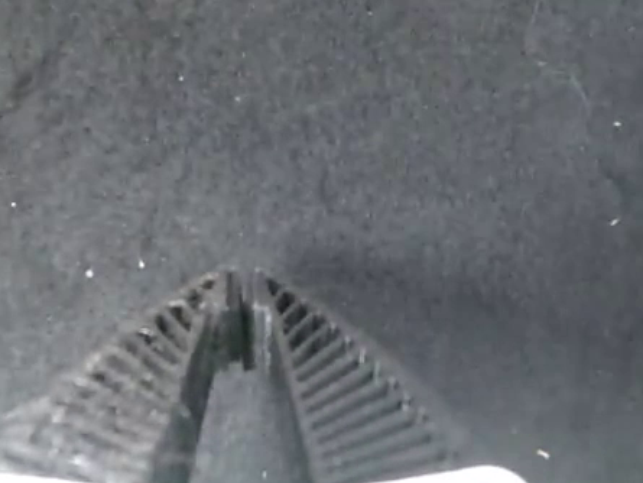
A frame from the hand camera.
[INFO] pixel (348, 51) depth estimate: 139 mm
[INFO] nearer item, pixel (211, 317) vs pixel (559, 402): pixel (211, 317)
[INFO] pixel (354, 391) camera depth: 98 mm
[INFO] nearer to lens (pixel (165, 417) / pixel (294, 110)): pixel (165, 417)
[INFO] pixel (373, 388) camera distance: 98 mm
